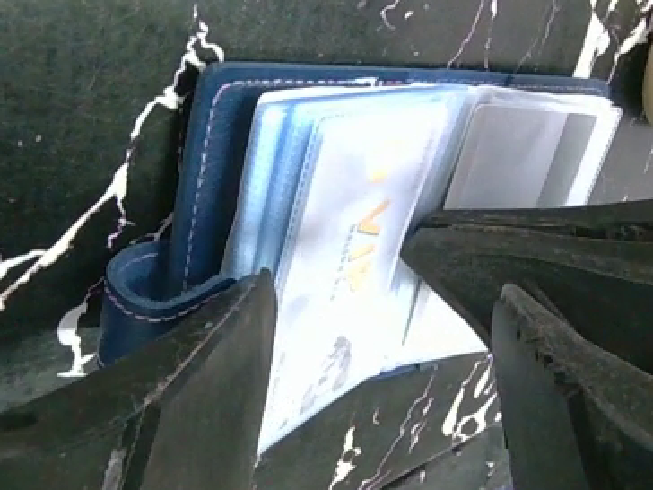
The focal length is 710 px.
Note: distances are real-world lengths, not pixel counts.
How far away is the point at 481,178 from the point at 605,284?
0.181ft

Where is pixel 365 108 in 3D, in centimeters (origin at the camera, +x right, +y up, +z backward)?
(0.9, 3.1, -15.9)

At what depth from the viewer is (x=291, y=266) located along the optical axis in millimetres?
165

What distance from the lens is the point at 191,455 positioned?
94 mm

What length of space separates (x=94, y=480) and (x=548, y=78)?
192 millimetres

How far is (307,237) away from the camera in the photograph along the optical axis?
0.164m

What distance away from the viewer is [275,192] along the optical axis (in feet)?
0.501

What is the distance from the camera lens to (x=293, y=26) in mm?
146

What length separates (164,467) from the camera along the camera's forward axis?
0.084 meters

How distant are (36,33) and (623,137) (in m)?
0.235

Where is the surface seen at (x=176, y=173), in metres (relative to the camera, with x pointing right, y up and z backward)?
(-0.030, 0.015, -0.146)

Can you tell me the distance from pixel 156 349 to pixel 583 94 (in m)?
0.170

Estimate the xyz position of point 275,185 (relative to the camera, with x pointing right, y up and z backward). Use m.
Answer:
(-0.011, 0.013, -0.152)

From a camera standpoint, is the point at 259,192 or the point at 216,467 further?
the point at 259,192

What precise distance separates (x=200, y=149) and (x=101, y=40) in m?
0.028

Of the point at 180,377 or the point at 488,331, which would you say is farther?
the point at 488,331

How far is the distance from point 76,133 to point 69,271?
29 millimetres

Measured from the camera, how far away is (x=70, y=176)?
13.2 centimetres

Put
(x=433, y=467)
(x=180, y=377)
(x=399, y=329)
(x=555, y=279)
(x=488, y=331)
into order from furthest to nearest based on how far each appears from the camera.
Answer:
(x=433, y=467) → (x=399, y=329) → (x=488, y=331) → (x=555, y=279) → (x=180, y=377)

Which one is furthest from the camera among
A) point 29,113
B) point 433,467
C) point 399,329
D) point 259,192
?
point 433,467

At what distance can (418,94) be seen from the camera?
0.561ft

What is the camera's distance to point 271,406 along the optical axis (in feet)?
0.594
